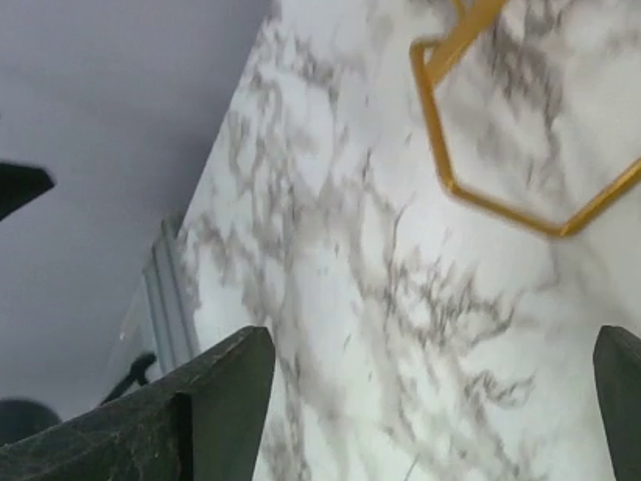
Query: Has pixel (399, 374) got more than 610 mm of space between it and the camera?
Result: nope
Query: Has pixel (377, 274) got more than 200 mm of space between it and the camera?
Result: yep
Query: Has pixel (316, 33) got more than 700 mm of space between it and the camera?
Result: nope
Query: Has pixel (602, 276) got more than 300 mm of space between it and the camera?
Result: nope
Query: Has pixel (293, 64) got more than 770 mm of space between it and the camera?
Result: nope
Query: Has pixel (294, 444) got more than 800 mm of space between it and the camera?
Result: nope
